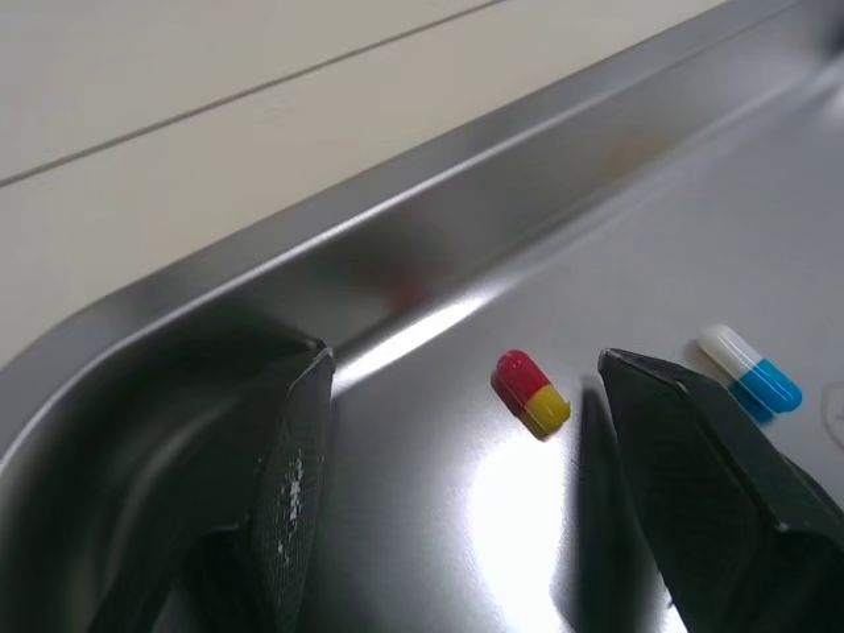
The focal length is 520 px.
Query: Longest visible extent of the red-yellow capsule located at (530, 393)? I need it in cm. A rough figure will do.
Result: About 2 centimeters
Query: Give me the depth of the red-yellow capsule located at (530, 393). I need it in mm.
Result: About 108 millimeters
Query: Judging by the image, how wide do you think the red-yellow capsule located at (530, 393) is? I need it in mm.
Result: About 11 millimeters
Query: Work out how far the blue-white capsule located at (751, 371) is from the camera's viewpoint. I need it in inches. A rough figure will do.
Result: About 4 inches
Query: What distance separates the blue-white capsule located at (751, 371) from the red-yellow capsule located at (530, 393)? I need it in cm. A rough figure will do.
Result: About 5 centimeters
